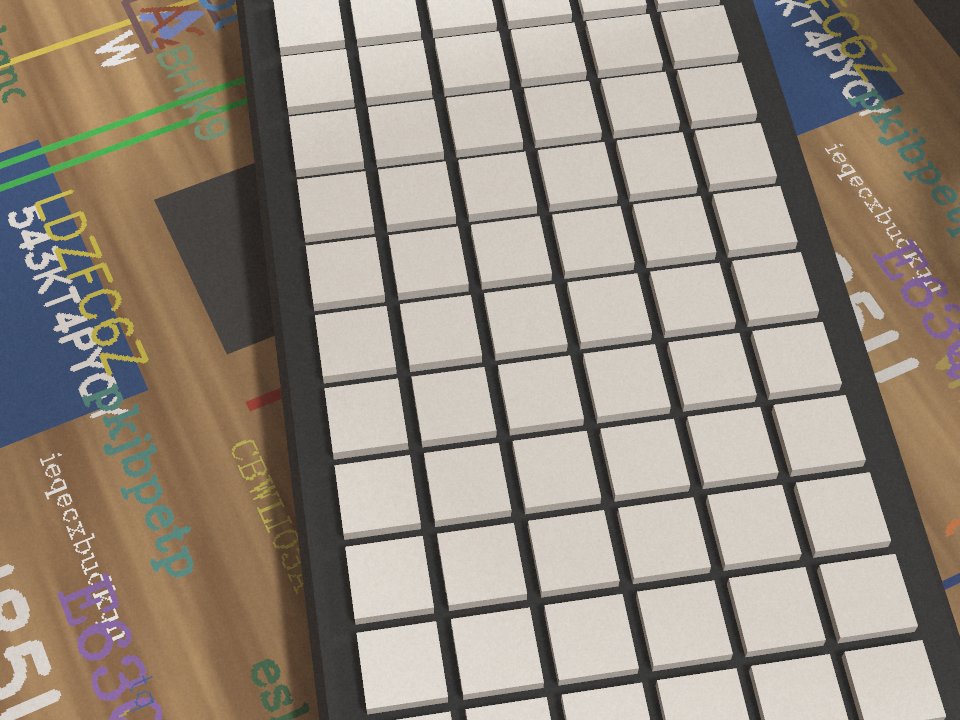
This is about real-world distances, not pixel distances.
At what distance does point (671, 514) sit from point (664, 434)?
19mm

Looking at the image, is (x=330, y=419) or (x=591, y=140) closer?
(x=330, y=419)

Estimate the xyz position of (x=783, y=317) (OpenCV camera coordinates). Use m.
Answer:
(0.068, -0.009, 0.380)

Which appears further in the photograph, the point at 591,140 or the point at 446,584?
the point at 591,140

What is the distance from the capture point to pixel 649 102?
0.411 meters

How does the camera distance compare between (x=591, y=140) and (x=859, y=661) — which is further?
(x=591, y=140)

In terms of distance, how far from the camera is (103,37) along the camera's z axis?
442mm

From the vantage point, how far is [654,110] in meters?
0.409

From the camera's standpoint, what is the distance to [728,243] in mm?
389

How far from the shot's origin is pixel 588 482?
35.7 centimetres

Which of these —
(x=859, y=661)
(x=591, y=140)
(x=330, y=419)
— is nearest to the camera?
(x=859, y=661)

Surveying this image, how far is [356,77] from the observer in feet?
1.371

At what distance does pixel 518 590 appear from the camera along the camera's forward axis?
345 millimetres

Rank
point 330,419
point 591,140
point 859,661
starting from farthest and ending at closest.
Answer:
point 591,140, point 330,419, point 859,661

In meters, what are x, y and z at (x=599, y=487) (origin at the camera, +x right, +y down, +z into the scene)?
(0.025, 0.027, 0.360)

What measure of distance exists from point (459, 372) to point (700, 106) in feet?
0.309

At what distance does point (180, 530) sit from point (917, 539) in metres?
0.156

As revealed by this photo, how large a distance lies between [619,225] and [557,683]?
0.110 meters

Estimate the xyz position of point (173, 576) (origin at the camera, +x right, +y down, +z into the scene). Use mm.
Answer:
(-65, 46, 364)

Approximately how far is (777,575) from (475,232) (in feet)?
0.344

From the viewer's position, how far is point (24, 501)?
0.373 metres

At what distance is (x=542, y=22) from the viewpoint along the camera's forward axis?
0.426 metres

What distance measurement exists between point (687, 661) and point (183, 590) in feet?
0.353
